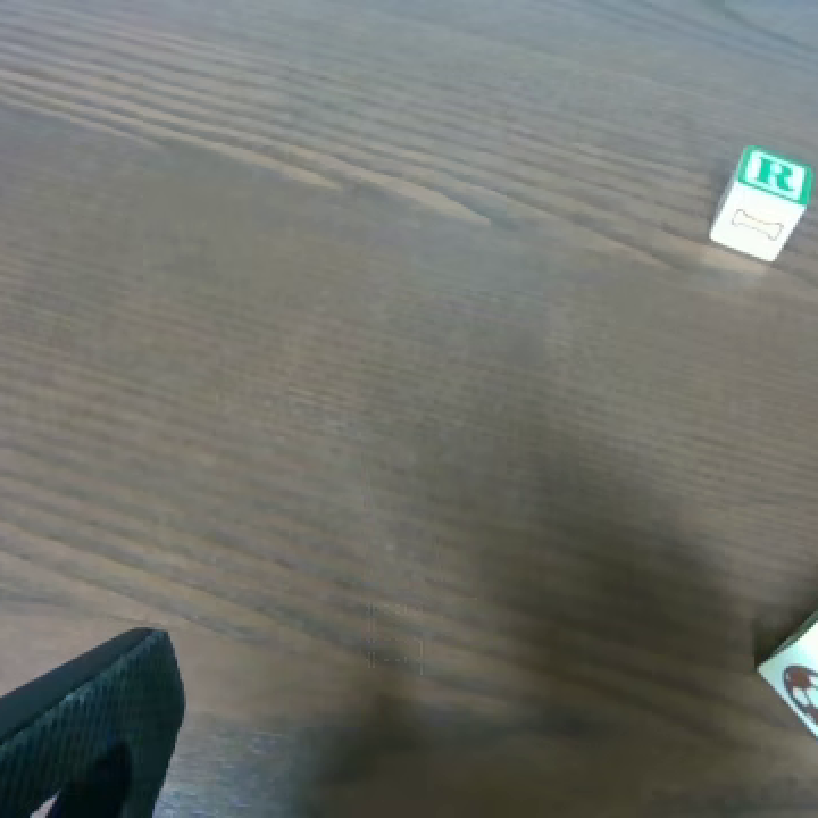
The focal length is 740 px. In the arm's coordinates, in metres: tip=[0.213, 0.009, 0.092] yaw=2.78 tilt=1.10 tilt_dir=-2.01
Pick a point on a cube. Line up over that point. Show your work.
Cube: at (766, 194)
Where the gripper would land: (440, 799)
Error right in the picture ≈ 0.112 m
Error up in the picture ≈ 0.210 m
Picture right, in the arm's axes = (cos(yaw), sin(yaw)) = (cos(2.78), sin(2.78)) = (-0.935, 0.354)
Picture up, in the arm's axes = (-sin(yaw), cos(yaw)) = (-0.354, -0.935)
Move = error right × picture right + error up × picture up = 0.112 × (-0.935, 0.354) + 0.210 × (-0.354, -0.935) = (-0.179, -0.157) m
Goal = tip + move = (0.213, 0.009) + (-0.179, -0.157) = (0.034, -0.148) m
Distance to move = √((-0.179)² + (-0.157)²) = 0.238 m
Already lined up (within 0.02 m)? 0.238 ≥ 0.02, so no
